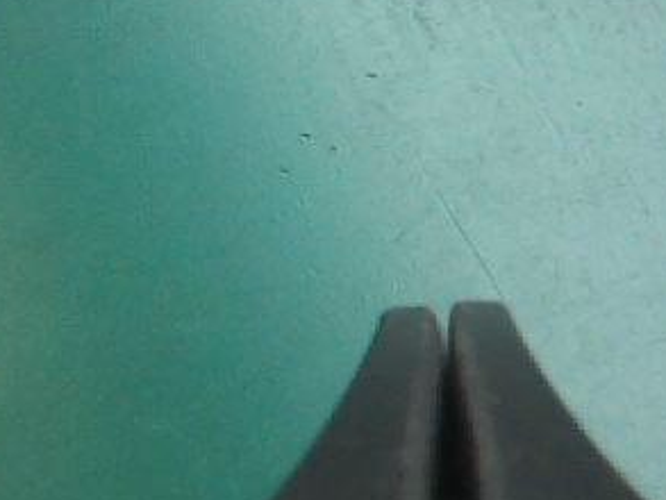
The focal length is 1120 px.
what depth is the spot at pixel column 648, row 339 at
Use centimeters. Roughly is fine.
33 centimeters

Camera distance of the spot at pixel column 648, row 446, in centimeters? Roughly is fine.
32 centimeters

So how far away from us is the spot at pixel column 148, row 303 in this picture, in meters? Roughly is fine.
0.37 meters

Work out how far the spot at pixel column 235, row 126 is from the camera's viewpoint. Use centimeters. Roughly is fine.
38 centimeters

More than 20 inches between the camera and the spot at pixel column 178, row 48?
nope

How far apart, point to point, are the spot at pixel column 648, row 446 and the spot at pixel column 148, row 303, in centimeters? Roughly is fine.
16 centimeters

